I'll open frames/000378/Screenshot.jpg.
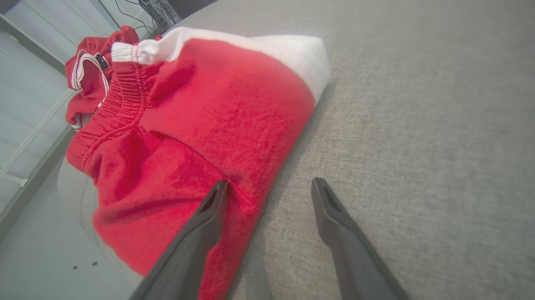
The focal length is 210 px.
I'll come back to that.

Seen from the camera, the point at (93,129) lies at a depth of 14cm.
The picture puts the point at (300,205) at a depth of 10cm.
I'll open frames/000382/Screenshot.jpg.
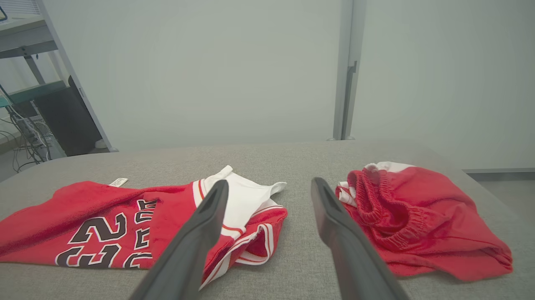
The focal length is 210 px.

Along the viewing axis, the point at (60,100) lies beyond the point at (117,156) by 82cm.
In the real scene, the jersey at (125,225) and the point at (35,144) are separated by 170cm, point to point.
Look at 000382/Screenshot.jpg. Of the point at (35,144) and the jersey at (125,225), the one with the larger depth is the point at (35,144).
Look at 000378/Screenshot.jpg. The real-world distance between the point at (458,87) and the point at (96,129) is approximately 20cm.
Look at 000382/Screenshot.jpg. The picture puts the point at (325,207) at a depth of 8cm.
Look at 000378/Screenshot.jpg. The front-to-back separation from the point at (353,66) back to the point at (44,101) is 131cm.
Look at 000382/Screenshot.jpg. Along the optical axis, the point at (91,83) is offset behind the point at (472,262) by 58cm.
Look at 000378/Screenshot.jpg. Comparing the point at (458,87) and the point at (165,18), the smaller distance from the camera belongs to the point at (458,87).
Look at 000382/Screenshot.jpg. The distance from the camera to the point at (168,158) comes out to 47cm.
